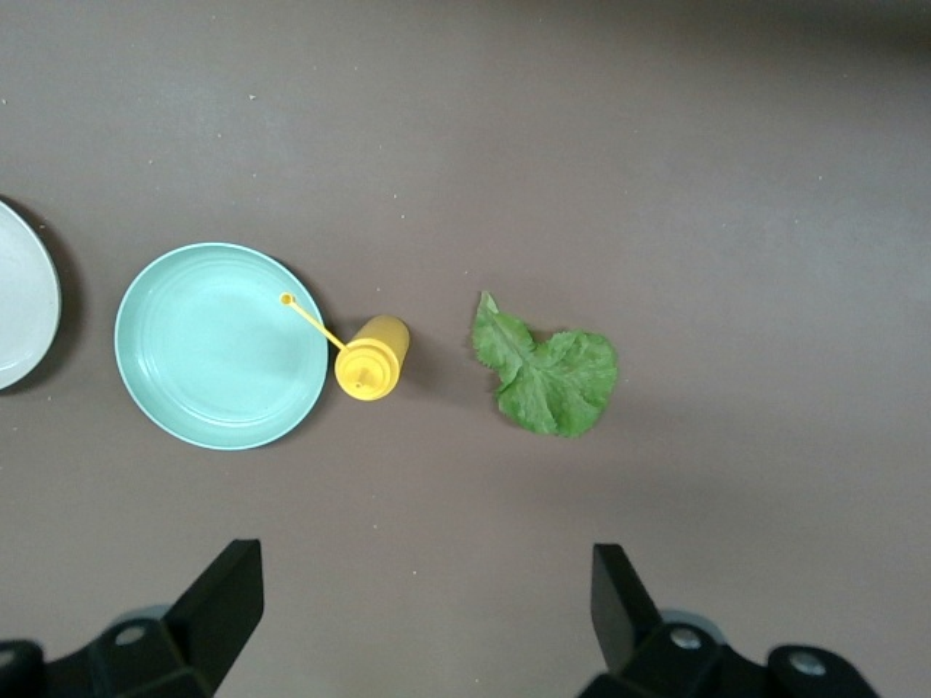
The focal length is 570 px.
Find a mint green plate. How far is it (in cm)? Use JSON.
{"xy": [217, 346], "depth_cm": 54.6}
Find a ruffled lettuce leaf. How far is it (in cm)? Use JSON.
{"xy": [552, 381], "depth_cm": 55.8}
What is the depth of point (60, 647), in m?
0.606
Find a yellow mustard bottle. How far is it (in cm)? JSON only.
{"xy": [373, 359], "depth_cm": 40.4}
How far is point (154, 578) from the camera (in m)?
0.596
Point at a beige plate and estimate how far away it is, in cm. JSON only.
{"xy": [16, 313], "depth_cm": 53.3}
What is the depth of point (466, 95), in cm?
51.7
